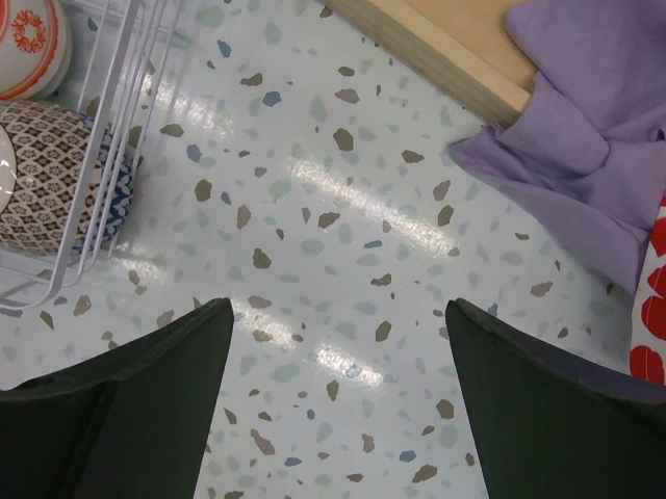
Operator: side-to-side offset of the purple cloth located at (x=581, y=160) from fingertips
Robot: 190 mm right
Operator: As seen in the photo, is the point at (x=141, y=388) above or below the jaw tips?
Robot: Below
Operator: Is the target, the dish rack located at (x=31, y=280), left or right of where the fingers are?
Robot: Left
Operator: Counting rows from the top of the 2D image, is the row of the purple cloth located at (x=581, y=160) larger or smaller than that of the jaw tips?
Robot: Smaller
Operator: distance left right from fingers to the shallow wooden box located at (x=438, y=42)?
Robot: 74 mm right
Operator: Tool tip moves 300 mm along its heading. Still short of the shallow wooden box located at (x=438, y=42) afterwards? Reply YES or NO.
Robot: NO
